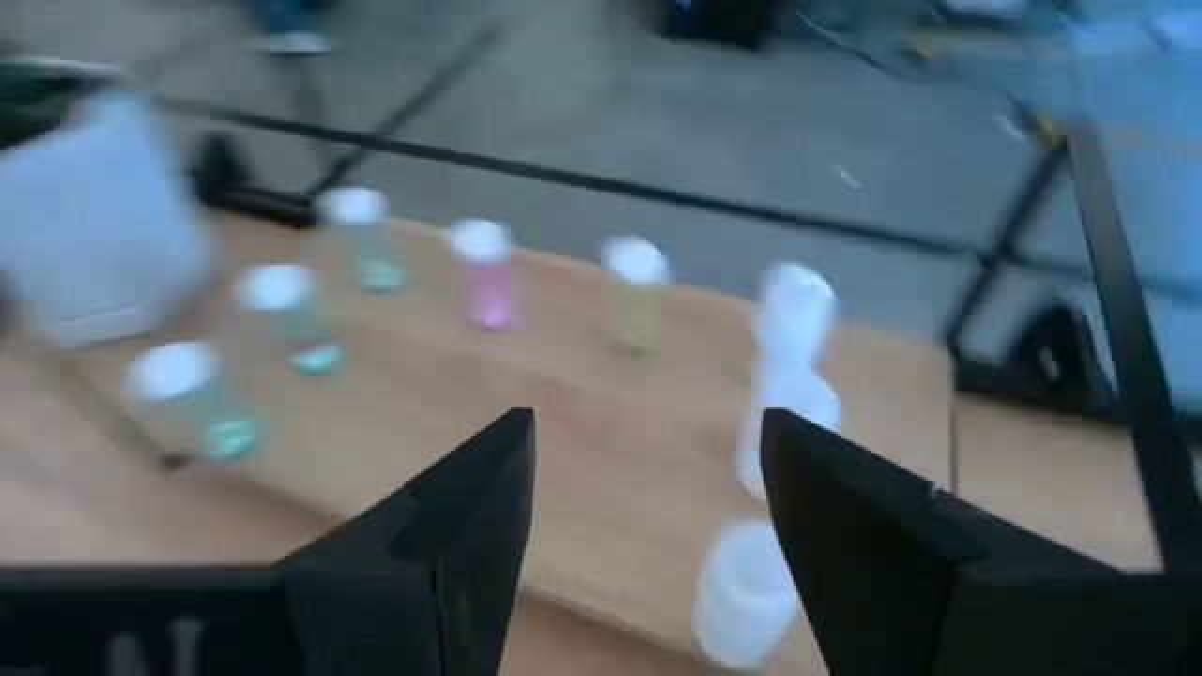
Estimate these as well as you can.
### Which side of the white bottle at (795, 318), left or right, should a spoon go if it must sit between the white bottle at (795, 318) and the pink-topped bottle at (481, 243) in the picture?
Left

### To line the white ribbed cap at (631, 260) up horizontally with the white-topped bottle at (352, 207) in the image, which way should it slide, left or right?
Left

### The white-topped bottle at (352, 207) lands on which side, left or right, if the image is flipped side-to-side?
Right

